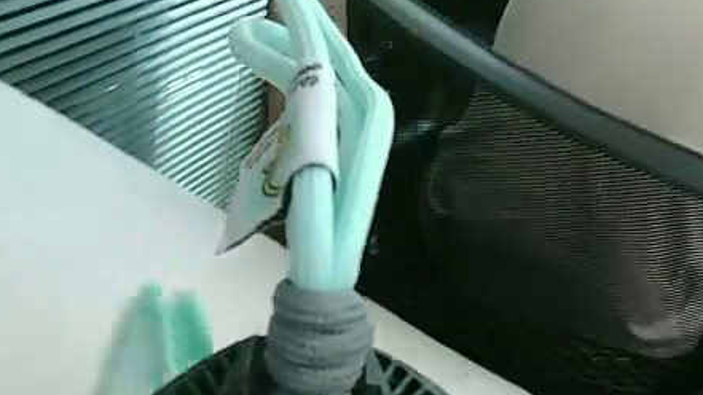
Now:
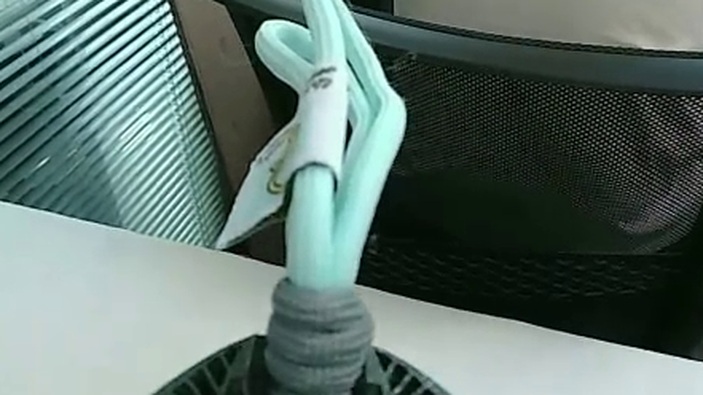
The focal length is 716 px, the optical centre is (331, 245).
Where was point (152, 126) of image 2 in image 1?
[211, 90]
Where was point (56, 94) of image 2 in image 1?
[134, 32]
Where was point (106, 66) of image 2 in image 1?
[189, 19]
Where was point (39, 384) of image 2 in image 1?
[58, 301]
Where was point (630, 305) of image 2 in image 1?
out of view
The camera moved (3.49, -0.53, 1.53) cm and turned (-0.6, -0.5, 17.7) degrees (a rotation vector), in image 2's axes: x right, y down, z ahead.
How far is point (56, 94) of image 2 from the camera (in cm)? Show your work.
Match in image 1: (134, 32)
Lens distortion: small
With the camera's turn undone = (134, 32) rotated by (0.6, 0.5, -17.7) degrees = (84, 94)
Shift in x = 84 - 56 = 28 px
Pixels from centre = 84 - 331 = -247 px
Depth = (focal length × move right - pixels from centre × move ahead) / shift = (716 × 3.49 - (-247) × 1.53) / 28 = (2498.84 - (-377.91)) / 28 = 2876.75 / 28 = 102.7 cm
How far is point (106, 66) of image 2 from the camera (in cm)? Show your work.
Match in image 1: (189, 19)
Lens distortion: small
With the camera's turn undone = (189, 19) rotated by (0.6, 0.5, -17.7) degrees = (132, 64)
Shift in x = 132 - 106 = 26 px
Pixels from centre = 132 - 331 = -199 px
Depth = (focal length × move right - pixels from centre × move ahead) / shift = (716 × 3.49 - (-199) × 1.53) / 26 = (2498.84 - (-304.47)) / 26 = 2803.31 / 26 = 107.8 cm
